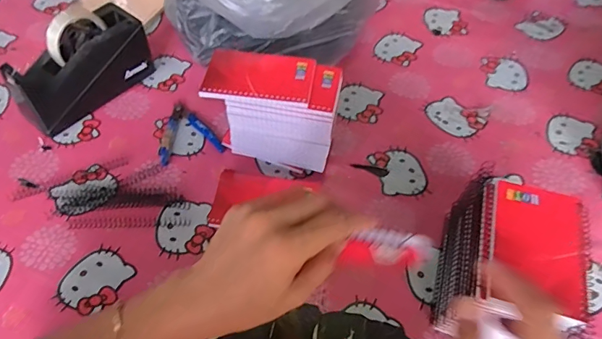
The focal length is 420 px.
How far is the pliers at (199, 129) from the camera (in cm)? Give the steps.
Edge pixels: (158, 147), (225, 147)
Actual size across the view ≈ 9.7 cm
Size in the image = 225 - 158 = 67 px
Distance = focal length · actual size / size in the image = 420 · 9.7 / 67 = 60.8 cm
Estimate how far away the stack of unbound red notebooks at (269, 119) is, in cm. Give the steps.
Edge pixels: (198, 92), (334, 119)
Actual size across the view ≈ 18.4 cm
Size in the image = √((334 - 198)² + (119 - 92)²) = 139 px
Distance = focal length · actual size / size in the image = 420 · 18.4 / 139 = 55.6 cm
